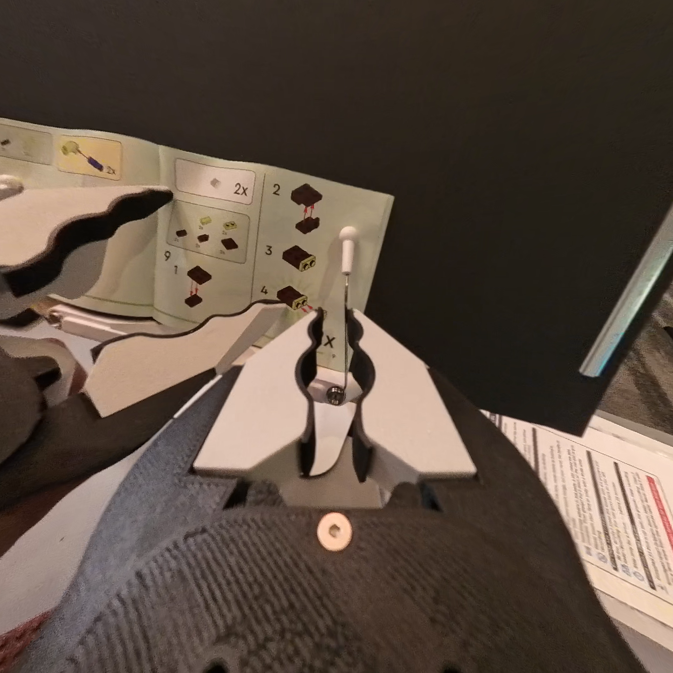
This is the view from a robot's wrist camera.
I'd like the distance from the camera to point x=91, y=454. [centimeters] 9.0 cm
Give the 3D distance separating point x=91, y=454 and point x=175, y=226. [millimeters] 129 mm
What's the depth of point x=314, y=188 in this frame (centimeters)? 14.8 cm
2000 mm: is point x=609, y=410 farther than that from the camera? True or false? false
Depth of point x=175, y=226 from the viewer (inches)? 6.6 in
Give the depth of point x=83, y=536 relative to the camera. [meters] 0.214 m
